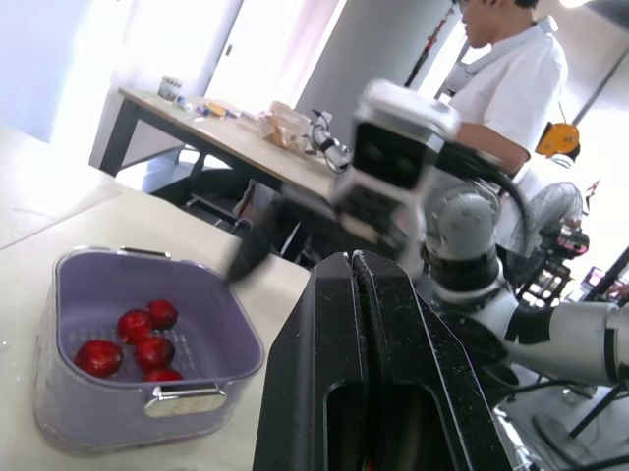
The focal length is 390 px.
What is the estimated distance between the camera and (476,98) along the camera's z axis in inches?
37.91

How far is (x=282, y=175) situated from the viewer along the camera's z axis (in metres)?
1.248

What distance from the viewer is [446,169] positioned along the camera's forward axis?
20.5cm

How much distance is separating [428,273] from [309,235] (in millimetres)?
157

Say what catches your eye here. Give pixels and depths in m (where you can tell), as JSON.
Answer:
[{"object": "person", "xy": [501, 89], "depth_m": 0.924}, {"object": "purple colander", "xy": [206, 324]}]

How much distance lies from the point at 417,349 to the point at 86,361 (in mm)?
292

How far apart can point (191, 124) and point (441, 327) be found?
1297 mm

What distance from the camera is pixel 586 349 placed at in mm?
303

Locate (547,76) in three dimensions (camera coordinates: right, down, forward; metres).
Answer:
(0.553, -0.379, 0.911)

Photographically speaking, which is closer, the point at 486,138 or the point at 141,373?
the point at 141,373

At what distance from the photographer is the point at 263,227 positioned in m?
0.210

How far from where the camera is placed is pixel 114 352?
29.0 cm

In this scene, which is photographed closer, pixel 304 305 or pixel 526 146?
pixel 304 305

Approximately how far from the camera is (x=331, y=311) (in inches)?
2.62

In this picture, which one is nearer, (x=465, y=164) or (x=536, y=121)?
(x=465, y=164)

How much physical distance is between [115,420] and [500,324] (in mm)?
309

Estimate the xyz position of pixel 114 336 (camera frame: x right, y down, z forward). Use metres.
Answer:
(-0.173, 0.087, 0.329)

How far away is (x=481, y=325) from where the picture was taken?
33.5 centimetres
